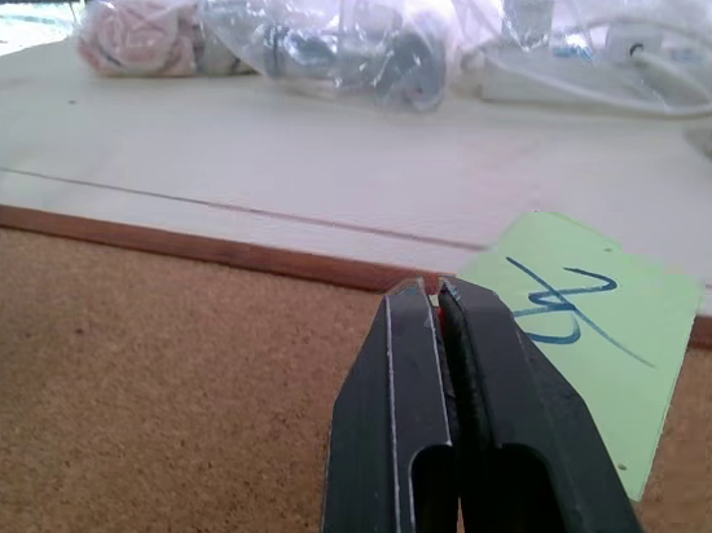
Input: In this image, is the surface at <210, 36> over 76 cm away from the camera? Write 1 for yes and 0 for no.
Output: 0
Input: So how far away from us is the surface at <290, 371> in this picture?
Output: The depth is 18.3 cm.
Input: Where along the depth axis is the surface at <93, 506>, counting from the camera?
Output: It's roughly 14.5 cm from the lens.
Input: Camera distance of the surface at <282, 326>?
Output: Looks like 20.3 cm.
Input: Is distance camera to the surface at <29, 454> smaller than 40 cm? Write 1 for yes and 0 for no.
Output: 1
